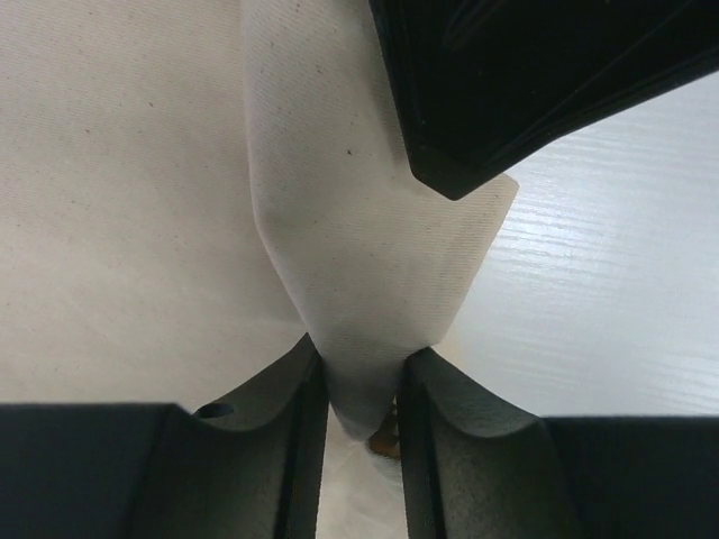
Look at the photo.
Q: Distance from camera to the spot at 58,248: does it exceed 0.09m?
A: Yes.
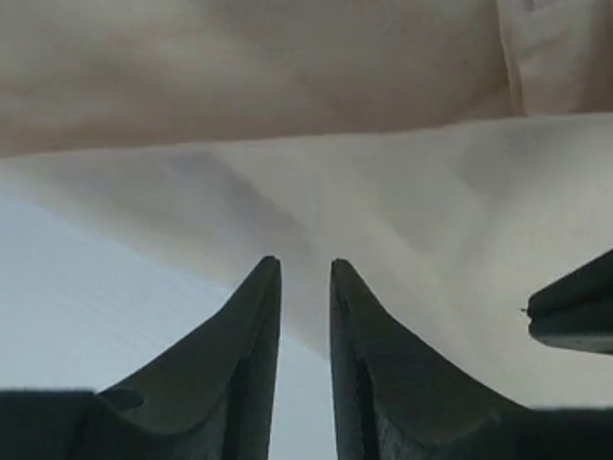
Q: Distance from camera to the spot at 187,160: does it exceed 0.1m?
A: Yes.
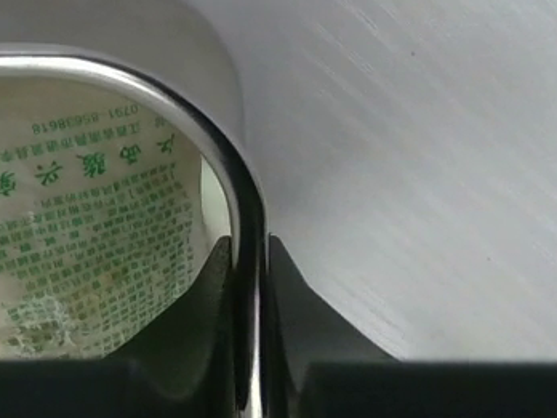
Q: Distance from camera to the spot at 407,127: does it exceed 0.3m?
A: No.
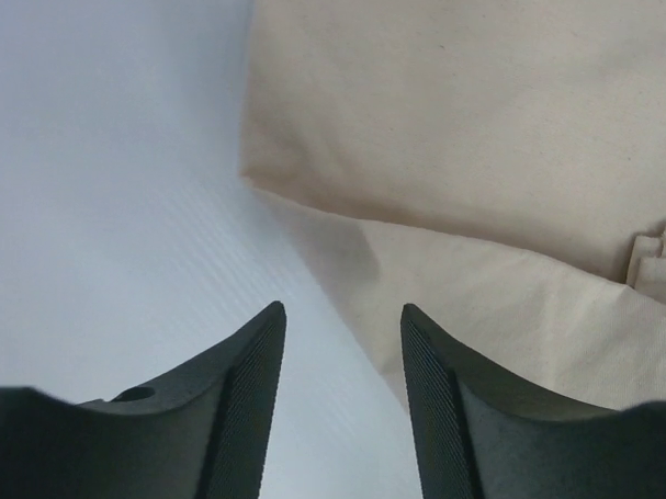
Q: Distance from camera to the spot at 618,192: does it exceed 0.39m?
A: No.
